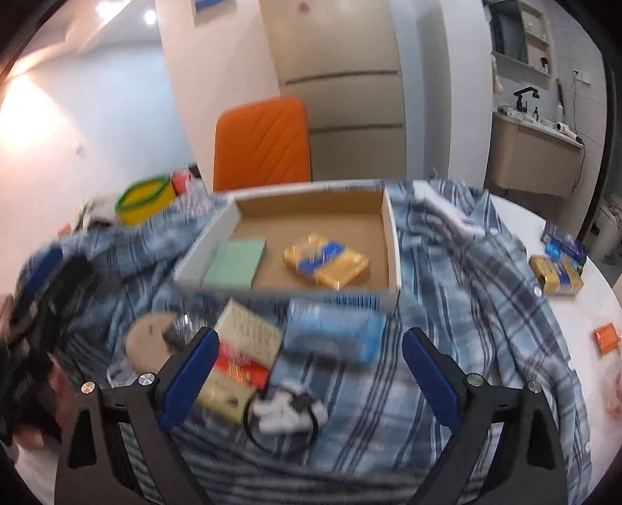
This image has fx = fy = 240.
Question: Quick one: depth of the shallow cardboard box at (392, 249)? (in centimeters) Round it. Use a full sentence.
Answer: The shallow cardboard box at (392, 249) has a depth from the camera of 24 cm.

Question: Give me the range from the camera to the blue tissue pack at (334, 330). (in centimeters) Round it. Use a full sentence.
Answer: The blue tissue pack at (334, 330) appears at a camera distance of 17 cm.

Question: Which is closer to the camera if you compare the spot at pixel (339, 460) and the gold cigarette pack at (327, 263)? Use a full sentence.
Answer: Of the spot at pixel (339, 460) and the gold cigarette pack at (327, 263), the camera is closer to the spot at pixel (339, 460).

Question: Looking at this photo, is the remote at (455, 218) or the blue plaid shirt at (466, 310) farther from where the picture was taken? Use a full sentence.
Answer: From the camera's viewpoint, the farther of the remote at (455, 218) and the blue plaid shirt at (466, 310) is the remote.

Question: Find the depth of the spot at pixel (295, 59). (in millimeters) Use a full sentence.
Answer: In this image, the depth of the spot at pixel (295, 59) is roughly 712 mm.

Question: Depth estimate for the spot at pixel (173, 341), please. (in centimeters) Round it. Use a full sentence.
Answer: Seen from the camera, the spot at pixel (173, 341) lies at a depth of 18 cm.

